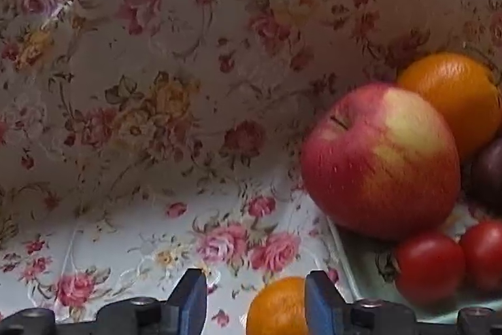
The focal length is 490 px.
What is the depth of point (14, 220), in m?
0.28
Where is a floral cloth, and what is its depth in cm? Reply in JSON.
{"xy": [61, 99], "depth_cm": 25.6}
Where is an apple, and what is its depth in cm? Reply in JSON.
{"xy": [381, 158], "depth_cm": 20.2}
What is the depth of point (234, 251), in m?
0.25
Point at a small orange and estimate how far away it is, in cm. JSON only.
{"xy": [276, 324], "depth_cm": 18.0}
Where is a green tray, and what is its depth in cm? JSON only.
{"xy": [359, 252], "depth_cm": 23.9}
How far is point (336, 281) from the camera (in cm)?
22.7
